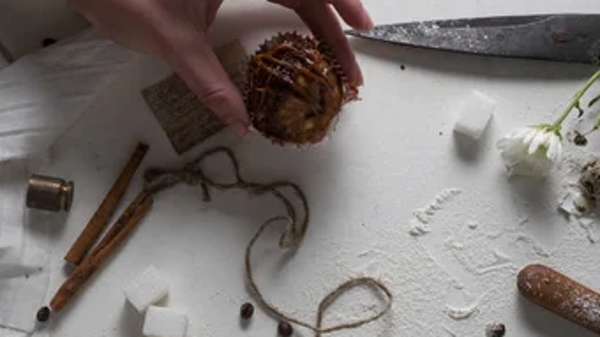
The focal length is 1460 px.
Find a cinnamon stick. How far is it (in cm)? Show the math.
Position in the image: (106, 207)
Edges: (71, 263), (145, 145)
Size in the image = √((145 − 71)² + (263 − 145)²) = 139 px
Real size ≈ 7.8 cm
Distance = focal length × real size ÷ size in the image = 1460 × 7.8 ÷ 139 = 81.9 cm
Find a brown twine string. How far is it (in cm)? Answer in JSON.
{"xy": [285, 242], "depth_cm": 81.1}
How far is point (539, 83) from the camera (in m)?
0.825
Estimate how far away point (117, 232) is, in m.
0.811
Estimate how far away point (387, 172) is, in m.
0.819
